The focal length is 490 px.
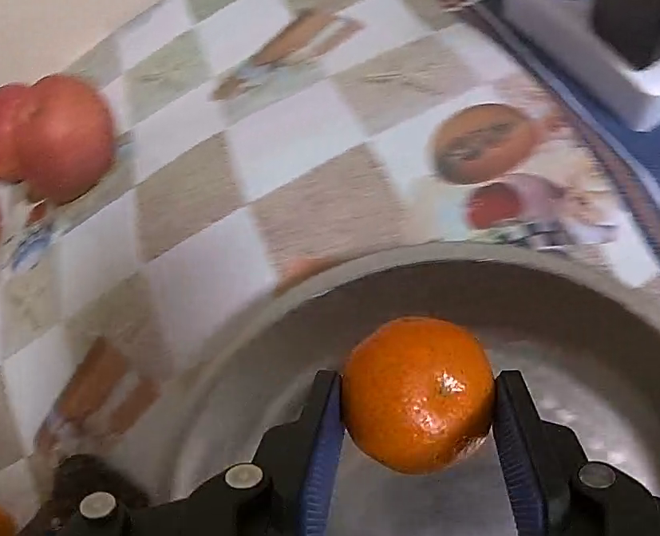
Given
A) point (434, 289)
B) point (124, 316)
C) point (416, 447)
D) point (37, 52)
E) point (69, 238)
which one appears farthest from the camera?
point (37, 52)

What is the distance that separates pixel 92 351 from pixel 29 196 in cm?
16.3

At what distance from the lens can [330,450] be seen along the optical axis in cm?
9.9

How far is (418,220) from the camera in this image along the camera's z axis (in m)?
0.208

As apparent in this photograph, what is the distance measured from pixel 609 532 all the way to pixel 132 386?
22.1cm

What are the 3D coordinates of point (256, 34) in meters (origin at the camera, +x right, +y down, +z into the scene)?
(-0.054, -0.154, 0.300)

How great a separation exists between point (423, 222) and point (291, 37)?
0.167 metres

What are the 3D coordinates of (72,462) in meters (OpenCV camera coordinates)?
(-0.127, 0.091, 0.200)

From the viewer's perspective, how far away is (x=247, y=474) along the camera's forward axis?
8.1 centimetres

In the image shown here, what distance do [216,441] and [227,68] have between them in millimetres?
228

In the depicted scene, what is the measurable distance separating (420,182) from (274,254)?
74 mm

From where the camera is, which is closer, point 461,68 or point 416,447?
point 416,447

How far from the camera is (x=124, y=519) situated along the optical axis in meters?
0.071

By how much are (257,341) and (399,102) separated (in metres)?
0.133

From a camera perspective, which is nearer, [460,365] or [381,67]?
[460,365]

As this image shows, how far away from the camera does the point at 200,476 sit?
0.183m

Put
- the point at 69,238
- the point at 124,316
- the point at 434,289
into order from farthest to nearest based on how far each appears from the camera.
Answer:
the point at 69,238
the point at 124,316
the point at 434,289

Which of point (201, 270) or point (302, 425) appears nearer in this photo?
point (302, 425)

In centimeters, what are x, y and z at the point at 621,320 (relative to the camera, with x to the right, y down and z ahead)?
(10.2, 1.9, 15.0)

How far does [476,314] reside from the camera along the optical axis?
0.182m

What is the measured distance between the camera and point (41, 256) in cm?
28.3

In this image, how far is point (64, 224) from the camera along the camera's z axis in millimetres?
286

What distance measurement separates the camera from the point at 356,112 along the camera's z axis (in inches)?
9.28
